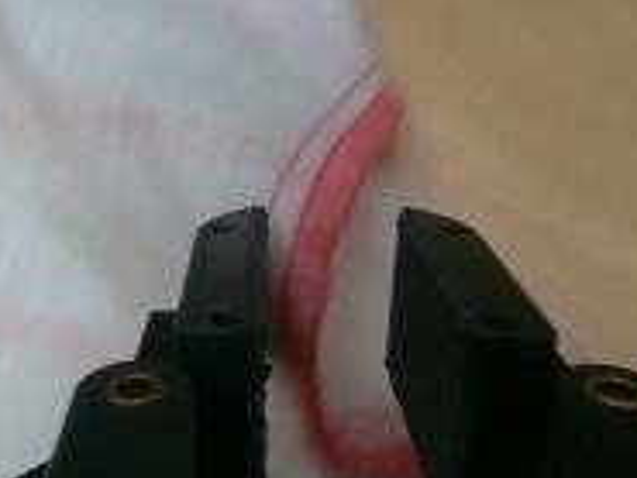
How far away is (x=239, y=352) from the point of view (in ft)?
0.245

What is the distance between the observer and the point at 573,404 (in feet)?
0.233

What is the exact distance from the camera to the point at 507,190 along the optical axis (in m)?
0.169

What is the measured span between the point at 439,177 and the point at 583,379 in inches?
3.92

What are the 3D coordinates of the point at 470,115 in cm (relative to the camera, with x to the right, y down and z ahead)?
(3.5, -2.9, 17.9)

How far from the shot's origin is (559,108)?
18.1cm

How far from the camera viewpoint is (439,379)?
0.273 feet

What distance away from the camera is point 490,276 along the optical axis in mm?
85

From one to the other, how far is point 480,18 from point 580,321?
85 mm

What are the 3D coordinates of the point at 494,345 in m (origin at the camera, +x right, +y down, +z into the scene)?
(0.017, 0.010, 0.075)

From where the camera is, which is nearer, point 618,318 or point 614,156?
point 618,318

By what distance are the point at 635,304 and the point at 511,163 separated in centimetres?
4.0

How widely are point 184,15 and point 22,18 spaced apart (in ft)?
0.140

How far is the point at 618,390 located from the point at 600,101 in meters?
0.124

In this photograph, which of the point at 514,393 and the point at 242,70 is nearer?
the point at 514,393

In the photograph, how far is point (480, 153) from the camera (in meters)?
0.174

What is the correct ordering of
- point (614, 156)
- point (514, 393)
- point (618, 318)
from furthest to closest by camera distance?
point (614, 156) > point (618, 318) > point (514, 393)

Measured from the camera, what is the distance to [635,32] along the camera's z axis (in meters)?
0.193

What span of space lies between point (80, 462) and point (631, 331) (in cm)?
12.2

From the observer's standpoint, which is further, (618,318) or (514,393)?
(618,318)

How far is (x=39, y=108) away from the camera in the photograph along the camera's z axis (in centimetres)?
17.3

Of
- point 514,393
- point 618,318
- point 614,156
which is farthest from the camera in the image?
point 614,156

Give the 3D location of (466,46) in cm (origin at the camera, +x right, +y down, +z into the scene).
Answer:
(3.7, -4.8, 19.1)
